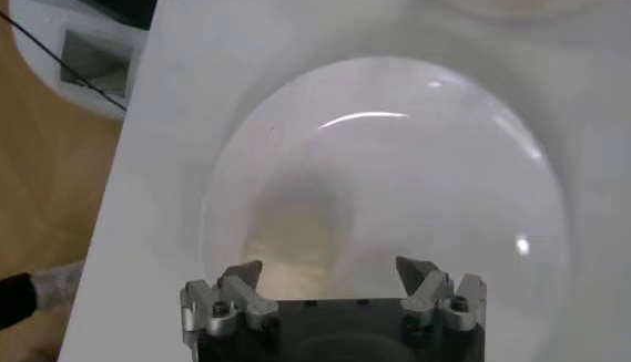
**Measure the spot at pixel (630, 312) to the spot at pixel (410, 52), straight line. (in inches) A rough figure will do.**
roughly 12 in

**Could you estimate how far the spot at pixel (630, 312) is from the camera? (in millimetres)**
roughly 326 mm

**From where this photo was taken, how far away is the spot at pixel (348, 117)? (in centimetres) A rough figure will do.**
roughly 33 cm

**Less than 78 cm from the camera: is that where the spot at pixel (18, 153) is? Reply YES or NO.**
NO

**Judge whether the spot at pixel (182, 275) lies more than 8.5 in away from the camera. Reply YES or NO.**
YES

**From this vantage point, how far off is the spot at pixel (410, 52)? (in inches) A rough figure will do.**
roughly 13 in

